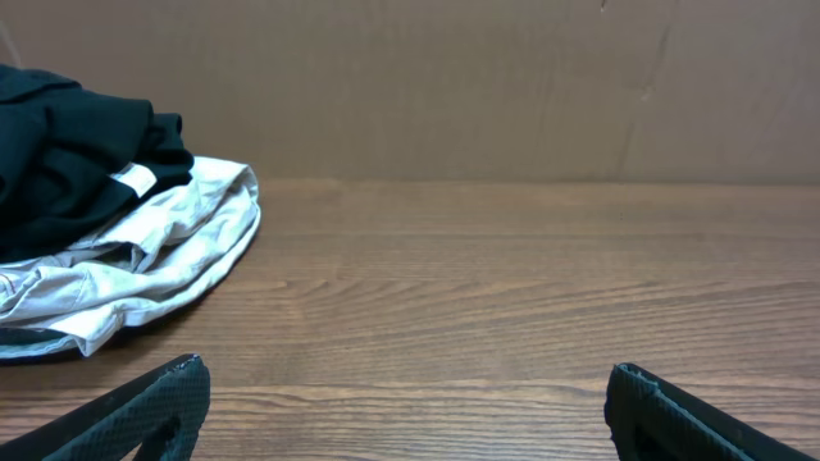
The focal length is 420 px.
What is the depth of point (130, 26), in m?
0.485
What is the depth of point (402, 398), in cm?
29.0
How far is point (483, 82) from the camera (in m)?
0.552
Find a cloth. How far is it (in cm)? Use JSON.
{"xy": [141, 266], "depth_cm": 31.1}
